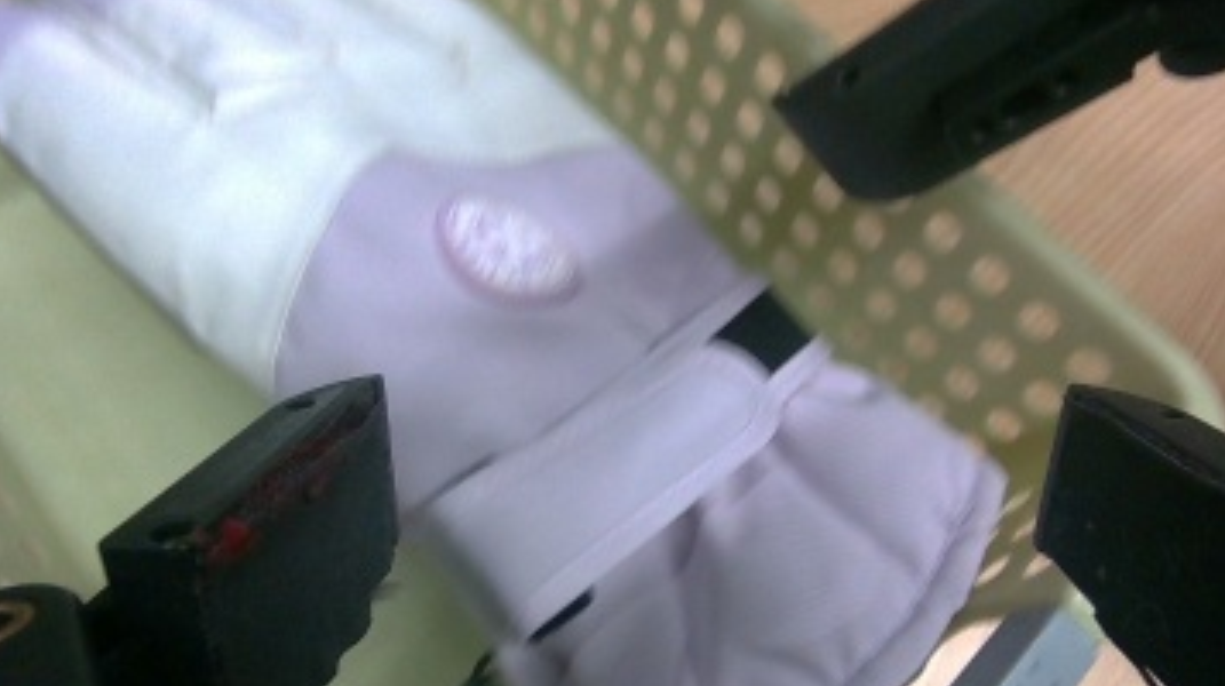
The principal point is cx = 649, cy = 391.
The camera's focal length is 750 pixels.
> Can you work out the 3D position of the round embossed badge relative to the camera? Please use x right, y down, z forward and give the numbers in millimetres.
(-27, -27, 147)
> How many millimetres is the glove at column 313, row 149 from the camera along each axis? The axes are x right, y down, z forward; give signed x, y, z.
(-67, -48, 148)
